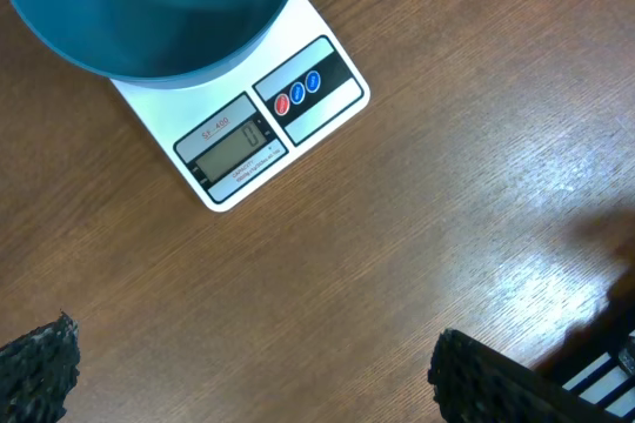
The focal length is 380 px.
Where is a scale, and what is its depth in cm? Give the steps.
Location: (235, 125)
Edges: (164, 149), (328, 27)
Span in pixels = sqrt((328 - 164)**2 + (149 - 27)**2) = 204 px
Real span ~ 15.3 cm
Depth = focal length * real span / span in pixels = 380 * 15.3 / 204 = 28.5 cm
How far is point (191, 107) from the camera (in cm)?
28.0
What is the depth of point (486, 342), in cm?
30.5
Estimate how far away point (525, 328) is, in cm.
30.6
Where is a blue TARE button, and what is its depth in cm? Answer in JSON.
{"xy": [312, 78], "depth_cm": 28.5}
